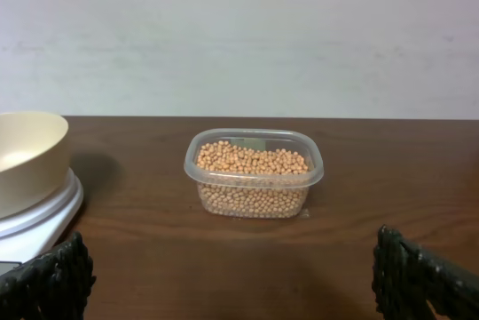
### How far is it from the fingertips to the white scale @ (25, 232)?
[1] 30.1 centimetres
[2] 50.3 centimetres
1

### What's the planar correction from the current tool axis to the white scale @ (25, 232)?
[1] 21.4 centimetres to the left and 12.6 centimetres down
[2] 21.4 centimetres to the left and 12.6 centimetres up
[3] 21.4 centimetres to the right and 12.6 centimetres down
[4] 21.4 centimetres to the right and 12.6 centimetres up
1

